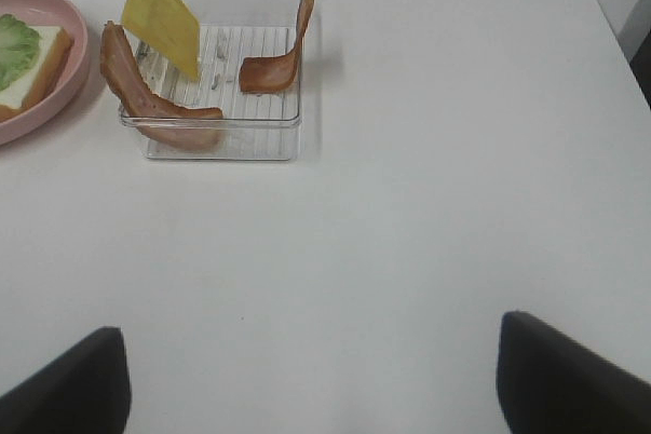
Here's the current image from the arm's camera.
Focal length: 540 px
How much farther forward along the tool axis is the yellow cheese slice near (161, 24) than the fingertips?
Approximately 382 mm

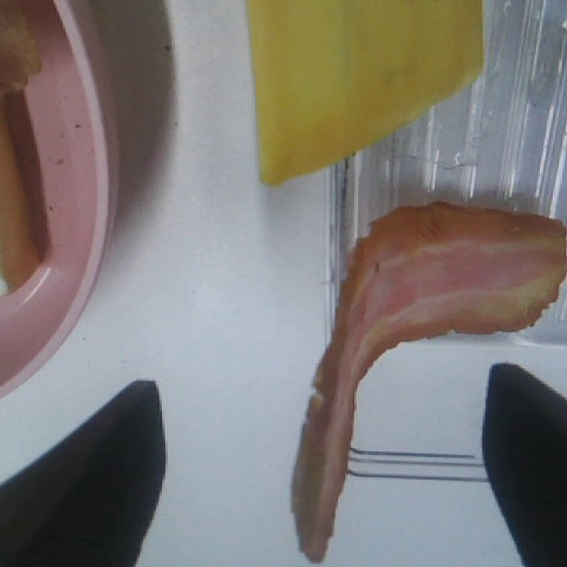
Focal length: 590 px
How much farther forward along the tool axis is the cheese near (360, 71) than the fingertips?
Approximately 14 mm

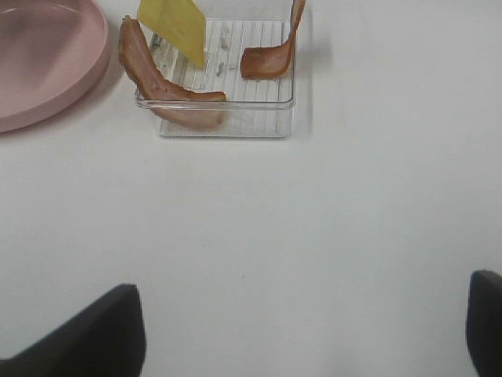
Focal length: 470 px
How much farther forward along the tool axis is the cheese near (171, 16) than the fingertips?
Approximately 383 mm

